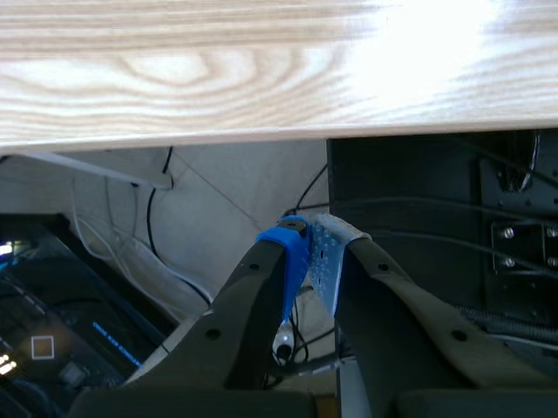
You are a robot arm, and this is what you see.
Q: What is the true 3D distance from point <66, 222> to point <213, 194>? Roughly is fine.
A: The distance is about 37cm.
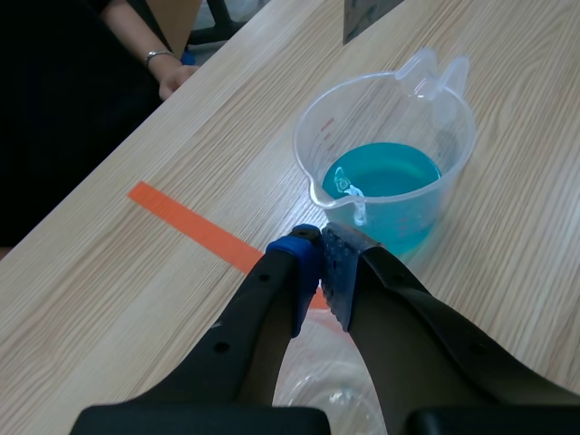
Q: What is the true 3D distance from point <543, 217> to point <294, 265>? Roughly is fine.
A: The distance is about 22cm.
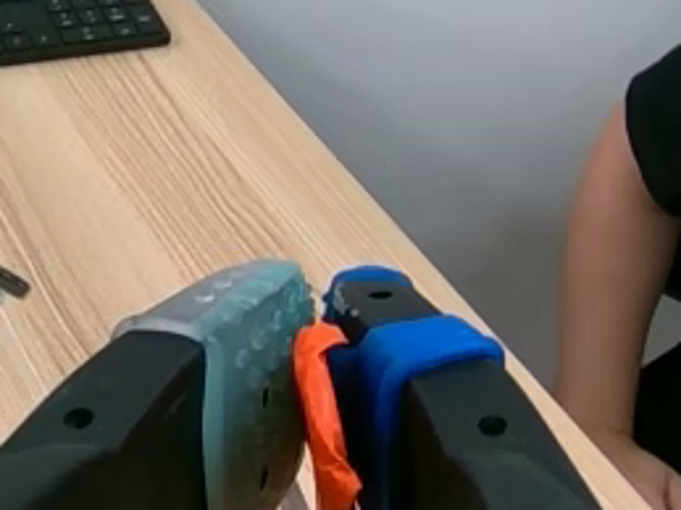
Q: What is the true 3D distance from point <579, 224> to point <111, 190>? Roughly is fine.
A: The distance is about 34cm.
